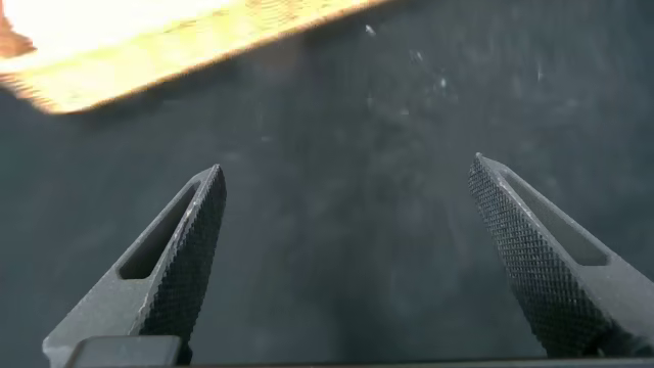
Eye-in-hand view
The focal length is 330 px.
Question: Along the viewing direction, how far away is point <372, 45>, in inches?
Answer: 12.8 in

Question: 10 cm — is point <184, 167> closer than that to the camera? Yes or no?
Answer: no

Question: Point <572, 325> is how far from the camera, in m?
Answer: 0.073 m

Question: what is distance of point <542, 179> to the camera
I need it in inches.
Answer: 11.9 in

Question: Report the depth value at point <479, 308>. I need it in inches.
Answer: 10.7 in

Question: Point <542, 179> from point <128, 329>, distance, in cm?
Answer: 34.1 cm

